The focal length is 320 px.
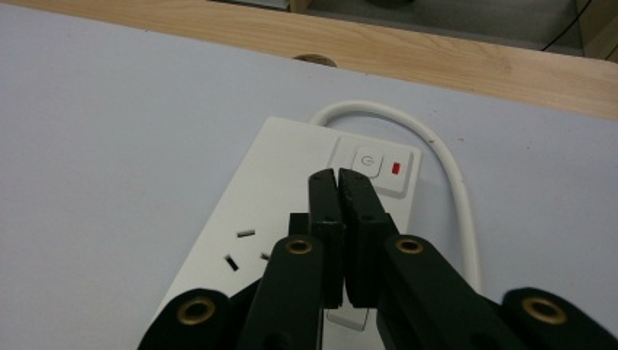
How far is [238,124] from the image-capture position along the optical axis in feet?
0.687

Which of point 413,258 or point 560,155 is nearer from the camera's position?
point 413,258

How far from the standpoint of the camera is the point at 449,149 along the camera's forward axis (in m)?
0.190

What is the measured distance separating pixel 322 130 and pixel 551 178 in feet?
0.426

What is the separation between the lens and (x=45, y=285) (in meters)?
0.153

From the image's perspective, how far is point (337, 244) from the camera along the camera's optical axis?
0.075m

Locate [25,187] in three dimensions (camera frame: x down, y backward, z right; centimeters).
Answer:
(0.8, -18.8, -16.9)

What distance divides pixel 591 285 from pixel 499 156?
76 mm

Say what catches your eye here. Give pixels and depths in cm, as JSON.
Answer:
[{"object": "power button", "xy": [368, 161], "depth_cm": 15.5}, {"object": "red indicator light", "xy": [397, 169], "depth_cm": 15.1}]

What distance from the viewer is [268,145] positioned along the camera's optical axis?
16.6 centimetres

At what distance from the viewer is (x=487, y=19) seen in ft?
4.634

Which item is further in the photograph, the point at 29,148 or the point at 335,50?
the point at 335,50

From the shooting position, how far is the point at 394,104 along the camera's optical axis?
8.43 inches

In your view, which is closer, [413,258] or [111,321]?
[413,258]

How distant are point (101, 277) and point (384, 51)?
0.267 metres

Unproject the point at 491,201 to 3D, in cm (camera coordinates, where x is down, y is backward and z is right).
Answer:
(1.5, -16.8, 9.8)

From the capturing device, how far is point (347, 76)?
233mm

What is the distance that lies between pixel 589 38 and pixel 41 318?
1794mm
